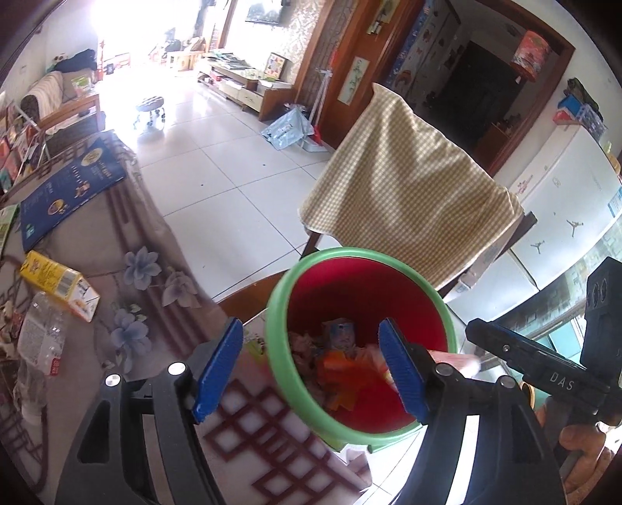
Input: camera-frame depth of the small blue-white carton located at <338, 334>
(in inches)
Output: 15.3 in.
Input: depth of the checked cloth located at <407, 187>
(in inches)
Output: 17.8 in.
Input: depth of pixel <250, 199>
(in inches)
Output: 55.5 in.
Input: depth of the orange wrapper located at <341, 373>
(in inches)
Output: 11.5 in.
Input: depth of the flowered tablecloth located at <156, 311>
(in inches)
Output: 9.1 in.
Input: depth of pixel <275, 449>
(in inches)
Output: 7.3 in.
